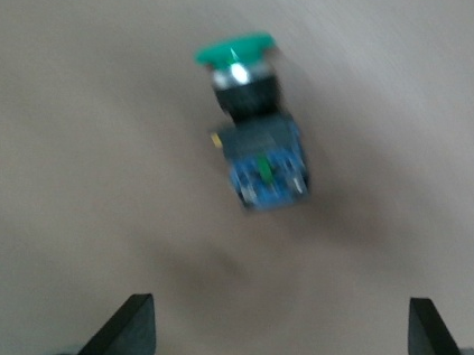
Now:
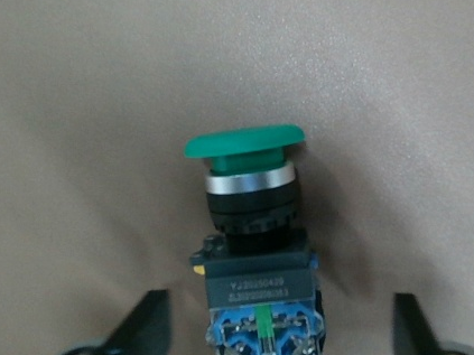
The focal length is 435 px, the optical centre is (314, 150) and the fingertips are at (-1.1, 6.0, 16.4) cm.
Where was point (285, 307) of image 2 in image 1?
[276, 156]
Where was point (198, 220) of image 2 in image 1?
[213, 115]
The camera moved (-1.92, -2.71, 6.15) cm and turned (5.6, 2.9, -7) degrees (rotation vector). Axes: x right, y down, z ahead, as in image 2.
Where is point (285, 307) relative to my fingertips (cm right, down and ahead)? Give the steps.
In image 1: (276, 156)
Lens distortion: small
Without the rotation = (276, 156) rotated by (-5.6, -2.9, 7) degrees = (250, 193)
Shift in y = 193 − 307 = -114 px
Pixels from centre = 193 − 150 = 43 px
Depth = (focal length × move down − pixels from centre × move ahead) / shift = (435 × (-2.71) − 43 × 6.15) / (-114) = (-1178.85 − 264.45) / (-114) = -1443.3 / (-114) = 12.7 cm
Right of the camera = (x − centre x) × depth / focal length = (285 − 314) × 12.7 / 435 = -0.8 cm
Down from the camera = (y − centre y) × depth / focal length = (307 − 150) × 12.7 / 435 = 4.6 cm
From the fingertips = (right, down, depth) − fingertips = (-0.8, 4.6, 12.7) − (-1.1, 6.0, 16.4) = (0.3, -1.4, -3.7) cm
Would the fingertips close on that exact spot? no
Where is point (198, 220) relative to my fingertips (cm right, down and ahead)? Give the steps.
In image 1: (213, 115)
Lens distortion: small
Without the rotation = (213, 115) rotated by (-5.6, -2.9, 7) degrees = (193, 144)
Shift in y = 144 − 220 = -76 px
Pixels from centre = 144 − 150 = -6 px
Depth = (focal length × move down − pixels from centre × move ahead) / shift = (435 × (-2.71) − (-6) × 6.15) / (-76) = (-1178.85 − (-36.9)) / (-76) = -1141.95 / (-76) = 15.0 cm
Right of the camera = (x − centre x) × depth / focal length = (198 − 314) × 15.0 / 435 = -4.0 cm
Down from the camera = (y − centre y) × depth / focal length = (220 − 150) × 15.0 / 435 = 2.4 cm
From the fingertips = (right, down, depth) − fingertips = (-4.0, 2.4, 15.0) − (-1.1, 6.0, 16.4) = (-2.9, -3.6, -1.4) cm
Would the fingertips close on that exact spot? no
